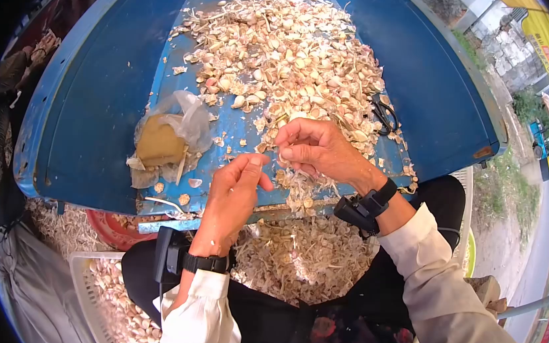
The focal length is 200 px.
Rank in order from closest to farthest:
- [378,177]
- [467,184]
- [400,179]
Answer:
[378,177] < [400,179] < [467,184]

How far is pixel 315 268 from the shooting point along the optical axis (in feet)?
1.441

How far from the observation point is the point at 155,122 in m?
0.326

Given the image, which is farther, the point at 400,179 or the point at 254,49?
the point at 254,49

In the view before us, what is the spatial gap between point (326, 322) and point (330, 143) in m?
0.324

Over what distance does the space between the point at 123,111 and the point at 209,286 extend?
0.325 metres

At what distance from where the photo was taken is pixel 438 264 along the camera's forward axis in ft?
0.638

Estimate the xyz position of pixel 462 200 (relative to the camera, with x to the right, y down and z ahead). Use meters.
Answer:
(0.400, 0.057, 0.293)

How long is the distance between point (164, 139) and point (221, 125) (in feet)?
0.391

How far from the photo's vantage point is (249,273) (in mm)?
516

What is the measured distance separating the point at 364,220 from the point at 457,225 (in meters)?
0.244

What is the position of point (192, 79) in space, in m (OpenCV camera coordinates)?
(-0.192, -0.214, 0.411)

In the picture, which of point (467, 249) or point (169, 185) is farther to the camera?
point (467, 249)

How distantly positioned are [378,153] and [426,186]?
0.452 ft

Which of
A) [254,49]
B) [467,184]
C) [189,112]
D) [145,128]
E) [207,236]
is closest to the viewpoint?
[207,236]

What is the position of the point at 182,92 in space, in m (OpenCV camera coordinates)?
(-0.161, -0.138, 0.312)

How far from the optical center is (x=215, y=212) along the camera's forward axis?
0.212m

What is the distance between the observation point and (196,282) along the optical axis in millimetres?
180

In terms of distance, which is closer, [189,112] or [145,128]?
[189,112]

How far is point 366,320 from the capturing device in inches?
10.97

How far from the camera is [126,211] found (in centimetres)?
27.5

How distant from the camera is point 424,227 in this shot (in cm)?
22.7

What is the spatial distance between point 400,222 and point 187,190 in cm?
35.0
